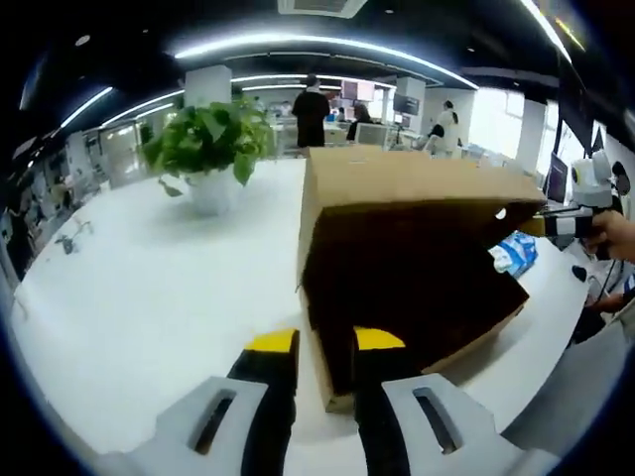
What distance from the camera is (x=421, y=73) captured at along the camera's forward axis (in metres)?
3.946

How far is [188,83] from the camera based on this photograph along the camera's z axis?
10.840 feet

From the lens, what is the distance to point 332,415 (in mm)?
162

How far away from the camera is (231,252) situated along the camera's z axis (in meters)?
0.382

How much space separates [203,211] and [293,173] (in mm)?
415

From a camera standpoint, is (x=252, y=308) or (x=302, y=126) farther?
(x=302, y=126)

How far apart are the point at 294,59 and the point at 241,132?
5.471 meters

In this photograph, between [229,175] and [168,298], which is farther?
[229,175]

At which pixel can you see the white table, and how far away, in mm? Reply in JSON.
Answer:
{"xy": [149, 288], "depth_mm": 277}

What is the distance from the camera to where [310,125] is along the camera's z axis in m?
2.485

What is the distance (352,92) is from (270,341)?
3.594 meters

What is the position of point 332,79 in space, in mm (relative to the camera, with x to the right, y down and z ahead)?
(205, -4367, 4670)

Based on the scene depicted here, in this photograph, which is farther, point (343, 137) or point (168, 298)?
point (343, 137)

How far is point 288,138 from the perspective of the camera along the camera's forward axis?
283.6 cm

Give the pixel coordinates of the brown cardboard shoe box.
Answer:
(408,257)

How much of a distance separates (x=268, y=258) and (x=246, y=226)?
0.441 ft

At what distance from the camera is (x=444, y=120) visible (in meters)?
2.734

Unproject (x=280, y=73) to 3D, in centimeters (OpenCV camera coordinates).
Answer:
(-127.2, -456.6, 449.8)

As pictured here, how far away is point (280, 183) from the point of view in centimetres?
70.1
